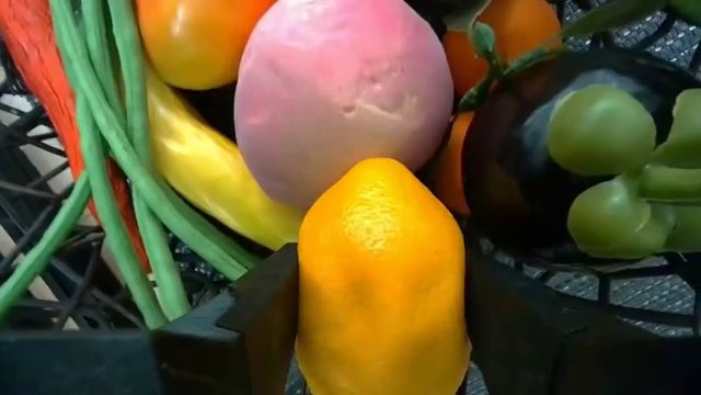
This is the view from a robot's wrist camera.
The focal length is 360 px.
Between the yellow-orange lemon-like fruit at pixel (x=381, y=274) and the pink fruit at pixel (x=340, y=93), the more distant from the lens is the pink fruit.
Point (x=451, y=331) appears at a camera distance of 8.6 centimeters.
Of point (x=305, y=252) and point (x=215, y=323), the lower depth value goes to point (x=215, y=323).
Point (x=405, y=285) is at a depth of 8.4 centimeters.
Point (x=503, y=370) appears at a camera distance of 7.7 centimeters.
